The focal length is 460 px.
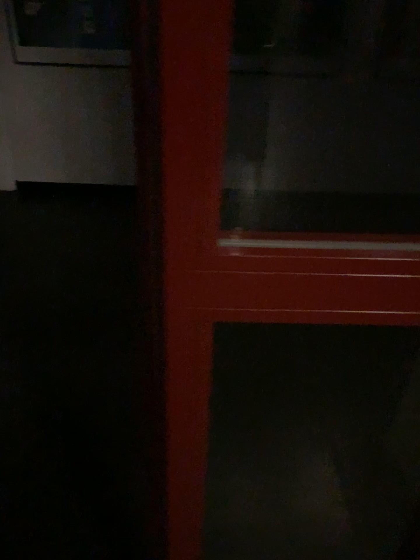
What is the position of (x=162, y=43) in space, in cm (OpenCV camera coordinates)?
(-4, -19, 39)

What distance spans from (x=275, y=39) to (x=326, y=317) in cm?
269

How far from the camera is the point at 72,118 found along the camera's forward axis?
304cm

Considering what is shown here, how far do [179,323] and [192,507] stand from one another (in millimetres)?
376

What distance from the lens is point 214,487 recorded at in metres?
1.46

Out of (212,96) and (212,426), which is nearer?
(212,96)

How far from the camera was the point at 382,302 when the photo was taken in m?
0.53

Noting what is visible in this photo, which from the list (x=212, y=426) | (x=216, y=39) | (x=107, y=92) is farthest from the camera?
(x=107, y=92)

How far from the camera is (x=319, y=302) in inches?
21.0

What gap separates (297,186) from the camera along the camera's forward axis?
329cm

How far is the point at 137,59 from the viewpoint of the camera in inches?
18.0

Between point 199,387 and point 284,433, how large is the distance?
1.16 meters

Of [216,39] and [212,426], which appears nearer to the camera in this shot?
[216,39]

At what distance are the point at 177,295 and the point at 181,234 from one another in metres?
0.08

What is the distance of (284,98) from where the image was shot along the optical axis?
2.99 metres

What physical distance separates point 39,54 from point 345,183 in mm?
2169

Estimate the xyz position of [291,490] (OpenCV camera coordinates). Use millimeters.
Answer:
(258, 680, 1463)

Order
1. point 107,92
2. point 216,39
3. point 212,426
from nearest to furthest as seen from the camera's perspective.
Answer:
1. point 216,39
2. point 212,426
3. point 107,92

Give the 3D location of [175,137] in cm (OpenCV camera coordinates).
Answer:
(-3, -12, 43)

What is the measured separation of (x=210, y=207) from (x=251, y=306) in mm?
132

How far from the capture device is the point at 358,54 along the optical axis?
2859mm

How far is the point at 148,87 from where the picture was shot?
440 mm
